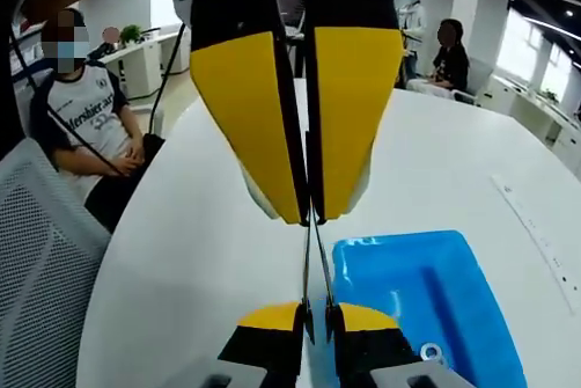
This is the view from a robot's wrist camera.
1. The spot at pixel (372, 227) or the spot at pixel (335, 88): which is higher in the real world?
It's the spot at pixel (335, 88).
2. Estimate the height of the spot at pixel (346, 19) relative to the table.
It's 0.195 m up.
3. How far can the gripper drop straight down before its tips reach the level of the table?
The tips are 0.067 m up.
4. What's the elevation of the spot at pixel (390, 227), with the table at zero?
Its height is 0.000 m.
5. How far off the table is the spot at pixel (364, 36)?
Its height is 0.192 m.
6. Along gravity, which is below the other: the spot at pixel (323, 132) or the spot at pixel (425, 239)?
It's the spot at pixel (425, 239).
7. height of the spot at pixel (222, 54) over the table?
It's 0.186 m up.
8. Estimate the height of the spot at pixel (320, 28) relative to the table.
Its height is 0.192 m.
